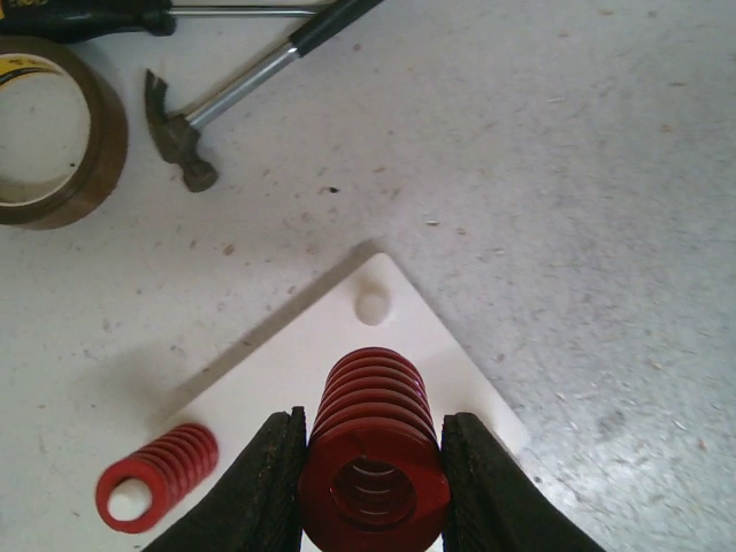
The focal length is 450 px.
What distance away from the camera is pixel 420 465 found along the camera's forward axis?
85 mm

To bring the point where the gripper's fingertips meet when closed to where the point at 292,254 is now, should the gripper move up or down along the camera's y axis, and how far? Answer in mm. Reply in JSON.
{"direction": "up", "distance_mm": 48}

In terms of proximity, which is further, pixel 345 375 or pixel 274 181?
pixel 274 181

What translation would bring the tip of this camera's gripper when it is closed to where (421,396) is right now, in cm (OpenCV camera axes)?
(1.1, -0.5, 1.6)

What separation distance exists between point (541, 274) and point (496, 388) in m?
0.06

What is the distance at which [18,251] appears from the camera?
245 mm

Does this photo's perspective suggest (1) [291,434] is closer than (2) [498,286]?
Yes

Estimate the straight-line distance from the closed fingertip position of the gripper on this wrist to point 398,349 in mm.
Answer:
129

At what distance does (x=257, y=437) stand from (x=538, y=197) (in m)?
0.20

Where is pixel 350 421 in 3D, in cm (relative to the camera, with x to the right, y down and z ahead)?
(-0.5, 2.8, 9.0)

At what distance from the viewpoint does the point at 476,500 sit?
0.221ft

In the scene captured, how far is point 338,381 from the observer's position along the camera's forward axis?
110mm

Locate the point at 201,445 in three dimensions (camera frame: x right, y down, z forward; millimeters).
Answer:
(-82, 77, 210)

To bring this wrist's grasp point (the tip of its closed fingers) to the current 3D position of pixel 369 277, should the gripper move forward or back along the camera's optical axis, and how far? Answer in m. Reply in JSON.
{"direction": "forward", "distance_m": 0.132}

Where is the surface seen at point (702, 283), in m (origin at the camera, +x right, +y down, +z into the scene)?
(0.170, 0.001, 0.230)

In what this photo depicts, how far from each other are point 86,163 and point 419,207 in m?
0.17

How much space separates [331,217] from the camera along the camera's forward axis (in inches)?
9.40

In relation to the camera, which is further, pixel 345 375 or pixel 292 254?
pixel 292 254

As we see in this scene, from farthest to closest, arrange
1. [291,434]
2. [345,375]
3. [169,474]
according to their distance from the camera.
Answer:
[169,474] > [345,375] > [291,434]

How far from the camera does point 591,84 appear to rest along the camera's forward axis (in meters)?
0.24

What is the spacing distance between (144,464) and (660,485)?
0.807ft

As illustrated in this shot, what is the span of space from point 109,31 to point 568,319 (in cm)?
28.7

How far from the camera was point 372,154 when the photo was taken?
0.24 m

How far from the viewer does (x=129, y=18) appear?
230 mm

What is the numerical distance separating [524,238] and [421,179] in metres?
0.06

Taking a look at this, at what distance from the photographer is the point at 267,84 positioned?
243mm

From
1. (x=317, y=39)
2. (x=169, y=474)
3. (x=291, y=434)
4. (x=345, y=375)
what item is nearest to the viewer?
(x=291, y=434)
